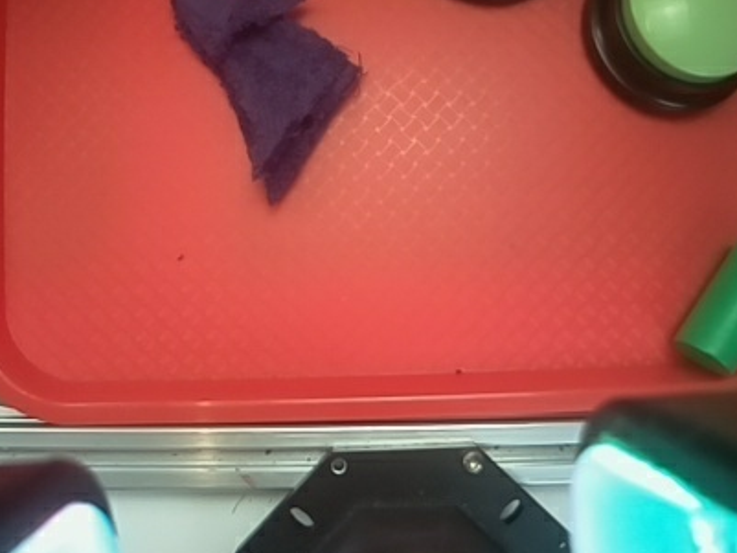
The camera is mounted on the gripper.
Query: Please estimate how far the spot at pixel (258, 114) lies from the green dome at (691, 10).
Result: Best guess: 207 millimeters.
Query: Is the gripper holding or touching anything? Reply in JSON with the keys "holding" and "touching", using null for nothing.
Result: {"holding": null, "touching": null}
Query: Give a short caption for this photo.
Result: Cloth and green objects on a red tray
Query: Say how far the small green cylinder at (734, 305) is from the spot at pixel (57, 162).
Result: My estimate is 328 millimeters.
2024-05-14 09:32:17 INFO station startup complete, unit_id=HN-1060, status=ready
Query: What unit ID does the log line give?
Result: HN-1060
Query: What's the camera depth reading for the small green cylinder at (734, 305)?
Result: Depth: 279 millimeters.
Query: How far does the spot at pixel (258, 114) lie from the point of view of this shot?
Result: Depth: 279 millimeters.
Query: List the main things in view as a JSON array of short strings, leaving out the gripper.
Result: ["red tray", "purple cloth", "light green dome with a black rim", "green cylinder", "metal rail"]
